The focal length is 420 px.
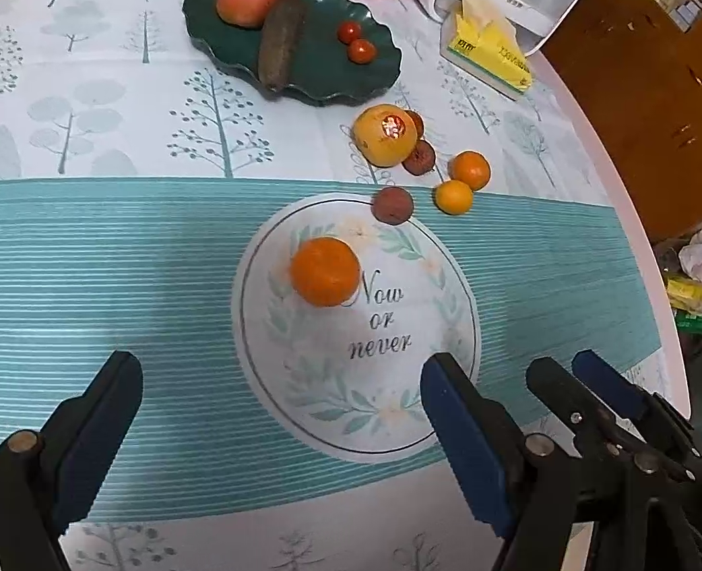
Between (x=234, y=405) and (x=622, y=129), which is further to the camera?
(x=622, y=129)

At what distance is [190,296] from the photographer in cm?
24.9

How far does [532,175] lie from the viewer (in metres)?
0.479

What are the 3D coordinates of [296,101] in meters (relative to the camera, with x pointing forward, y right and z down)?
(0.355, -0.046, -0.170)

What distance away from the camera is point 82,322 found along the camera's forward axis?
0.692ft

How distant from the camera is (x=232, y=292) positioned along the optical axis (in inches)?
10.35

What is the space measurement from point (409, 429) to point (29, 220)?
301mm

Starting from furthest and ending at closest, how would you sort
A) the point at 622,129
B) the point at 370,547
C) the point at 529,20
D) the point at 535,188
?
the point at 622,129 > the point at 529,20 > the point at 535,188 > the point at 370,547

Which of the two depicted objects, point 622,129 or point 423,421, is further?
point 622,129

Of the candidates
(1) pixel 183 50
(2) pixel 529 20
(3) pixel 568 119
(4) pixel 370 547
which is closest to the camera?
(4) pixel 370 547

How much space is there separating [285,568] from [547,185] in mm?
502

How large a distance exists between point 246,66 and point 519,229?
323mm

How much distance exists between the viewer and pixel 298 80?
0.361m

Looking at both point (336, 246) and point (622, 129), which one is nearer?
point (336, 246)

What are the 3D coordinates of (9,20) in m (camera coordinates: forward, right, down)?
(0.250, -0.343, -0.274)

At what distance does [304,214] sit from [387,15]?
1.294 feet

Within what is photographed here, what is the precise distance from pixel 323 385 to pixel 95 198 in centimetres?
20.2

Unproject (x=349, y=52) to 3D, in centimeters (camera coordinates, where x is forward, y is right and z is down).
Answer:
(39.8, 0.6, -25.0)

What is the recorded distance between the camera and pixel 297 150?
331 mm

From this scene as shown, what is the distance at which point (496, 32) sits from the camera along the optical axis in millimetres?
478

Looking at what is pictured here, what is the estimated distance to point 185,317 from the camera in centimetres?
24.3

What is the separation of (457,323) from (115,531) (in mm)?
288

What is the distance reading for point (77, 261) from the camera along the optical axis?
222mm
